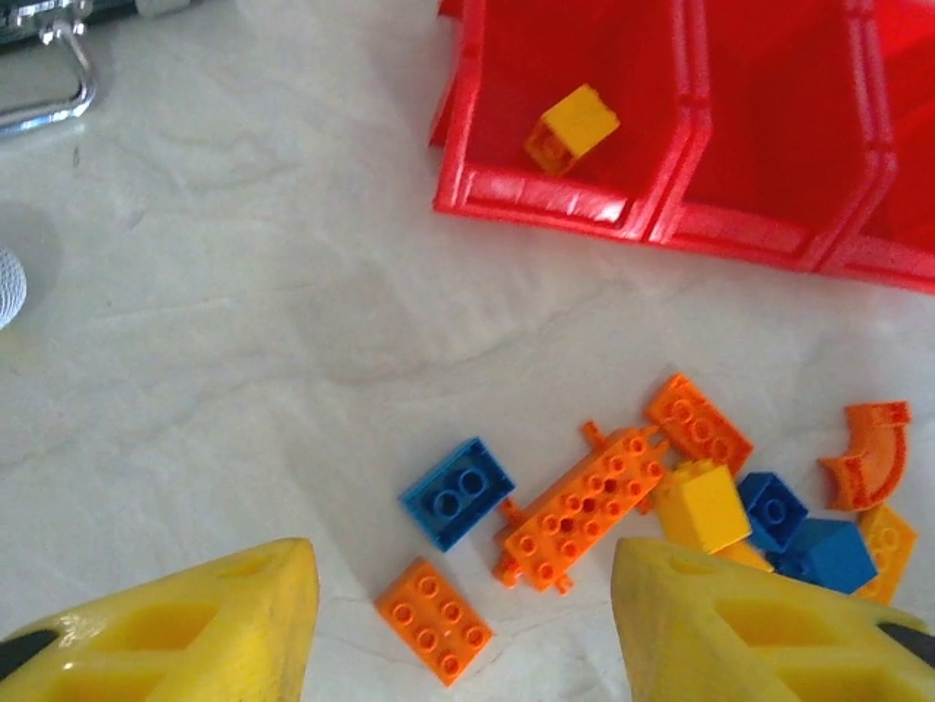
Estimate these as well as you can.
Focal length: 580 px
The side of the image the blue brick at pixel (458, 492) must move toward to reach the yellow cube at pixel (704, 505) is the right.
Horizontally in the image, the small orange plate at pixel (434, 622) is, relative to the yellow cube at pixel (704, 505), to the left.
In image terms, the vertical direction the blue brick at pixel (458, 492) must move to reach the small orange plate at pixel (434, 622) is down.
Along the image's vertical axis, the small orange plate at pixel (434, 622) is displaced from the yellow cube at pixel (704, 505) in this direction: down.
